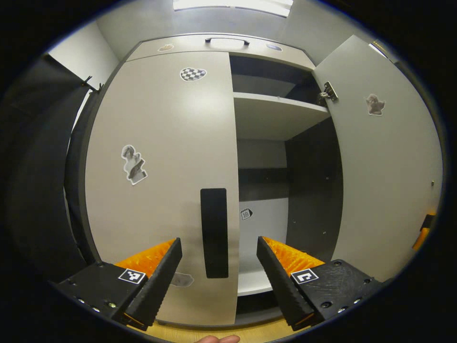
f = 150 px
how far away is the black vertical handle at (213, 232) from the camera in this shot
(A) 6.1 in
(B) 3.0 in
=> A
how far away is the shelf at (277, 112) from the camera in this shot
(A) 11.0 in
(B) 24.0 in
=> A
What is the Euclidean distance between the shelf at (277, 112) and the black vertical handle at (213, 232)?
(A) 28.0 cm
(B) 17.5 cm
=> A
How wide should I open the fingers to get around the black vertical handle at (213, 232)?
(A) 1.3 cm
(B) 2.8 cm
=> B
